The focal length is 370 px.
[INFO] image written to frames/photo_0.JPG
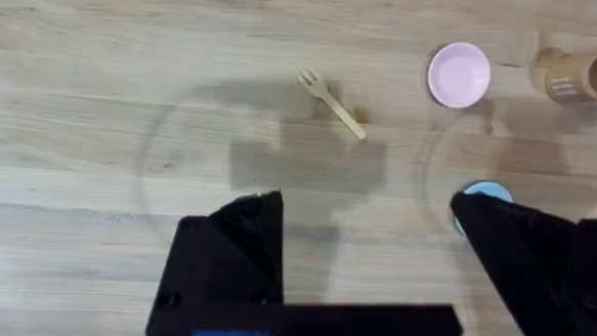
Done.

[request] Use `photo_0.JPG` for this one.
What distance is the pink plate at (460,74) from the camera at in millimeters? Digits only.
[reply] 479
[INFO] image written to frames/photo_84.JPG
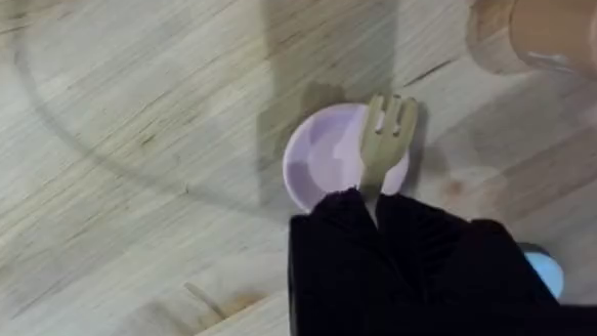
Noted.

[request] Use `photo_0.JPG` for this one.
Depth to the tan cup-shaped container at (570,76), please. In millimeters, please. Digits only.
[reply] 456
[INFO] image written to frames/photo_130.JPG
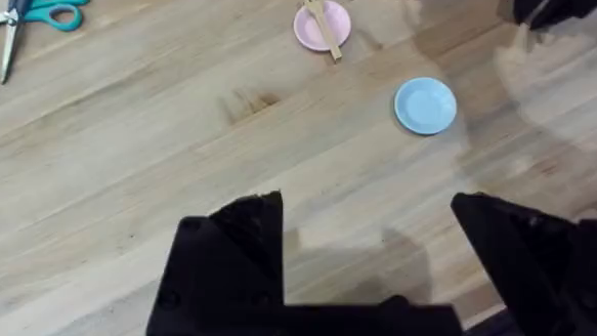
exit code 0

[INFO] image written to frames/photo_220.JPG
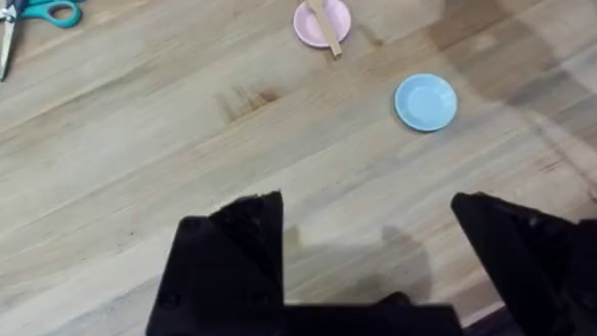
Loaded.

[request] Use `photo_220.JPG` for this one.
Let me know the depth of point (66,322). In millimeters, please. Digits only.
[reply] 443
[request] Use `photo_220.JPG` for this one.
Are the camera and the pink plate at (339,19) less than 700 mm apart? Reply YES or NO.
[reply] YES
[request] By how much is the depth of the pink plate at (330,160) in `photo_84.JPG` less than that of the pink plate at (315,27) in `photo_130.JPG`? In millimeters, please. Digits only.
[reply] 294
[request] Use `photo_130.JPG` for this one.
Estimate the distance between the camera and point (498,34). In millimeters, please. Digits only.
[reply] 530
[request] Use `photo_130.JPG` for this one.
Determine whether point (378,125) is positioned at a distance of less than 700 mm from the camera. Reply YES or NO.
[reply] YES
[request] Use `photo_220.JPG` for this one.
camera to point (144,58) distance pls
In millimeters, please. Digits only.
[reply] 523
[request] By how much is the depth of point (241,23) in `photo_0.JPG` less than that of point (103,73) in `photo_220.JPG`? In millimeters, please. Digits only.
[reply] 70
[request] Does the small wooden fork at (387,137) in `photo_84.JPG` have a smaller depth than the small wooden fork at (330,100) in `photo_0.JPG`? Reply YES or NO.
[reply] YES
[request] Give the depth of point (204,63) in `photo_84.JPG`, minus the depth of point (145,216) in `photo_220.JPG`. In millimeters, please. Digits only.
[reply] -261
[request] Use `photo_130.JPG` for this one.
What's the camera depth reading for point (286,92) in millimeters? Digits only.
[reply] 512
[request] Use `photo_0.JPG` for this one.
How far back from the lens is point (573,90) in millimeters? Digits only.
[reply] 459
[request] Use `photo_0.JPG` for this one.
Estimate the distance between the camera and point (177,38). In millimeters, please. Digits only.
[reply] 443
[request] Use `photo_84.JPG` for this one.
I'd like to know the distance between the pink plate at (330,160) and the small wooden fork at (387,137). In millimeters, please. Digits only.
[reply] 52
